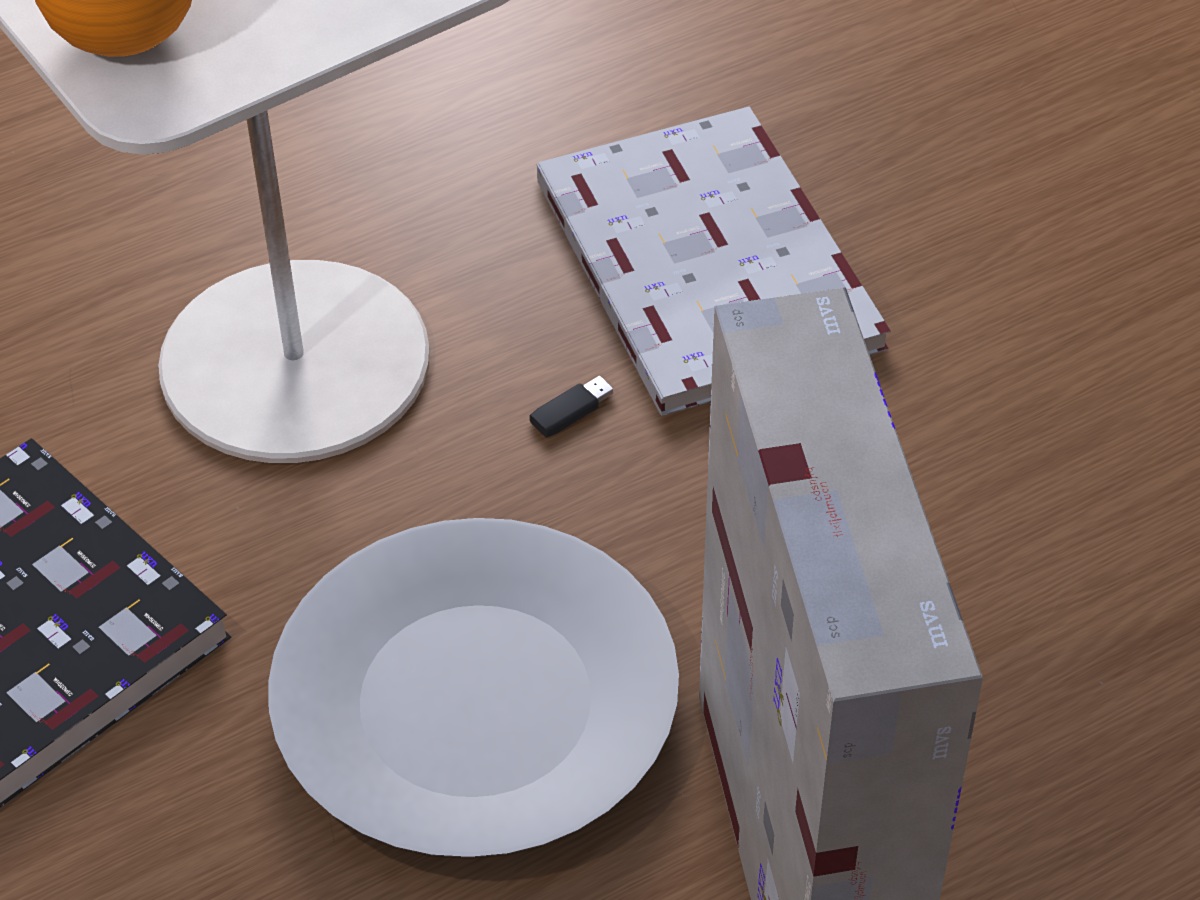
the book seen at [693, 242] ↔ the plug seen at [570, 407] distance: 0.14 m
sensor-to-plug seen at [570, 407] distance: 1.30 m
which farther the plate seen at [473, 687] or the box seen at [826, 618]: The plate
